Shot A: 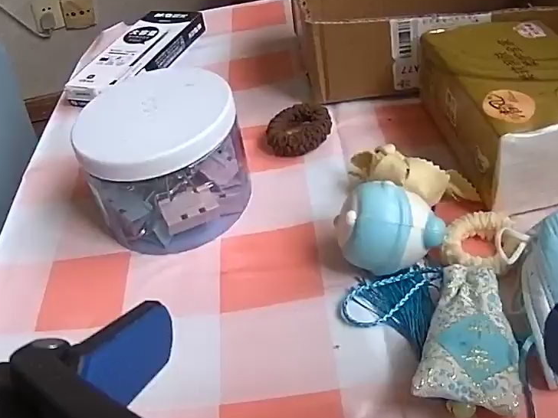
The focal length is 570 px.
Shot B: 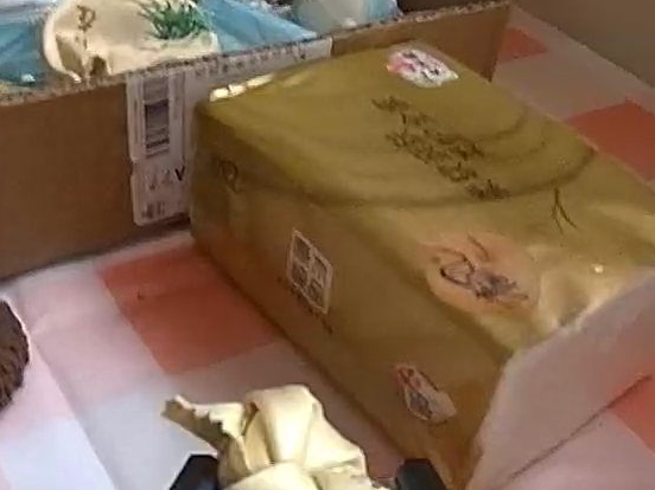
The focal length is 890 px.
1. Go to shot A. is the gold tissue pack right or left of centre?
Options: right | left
right
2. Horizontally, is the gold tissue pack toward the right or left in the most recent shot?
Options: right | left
right
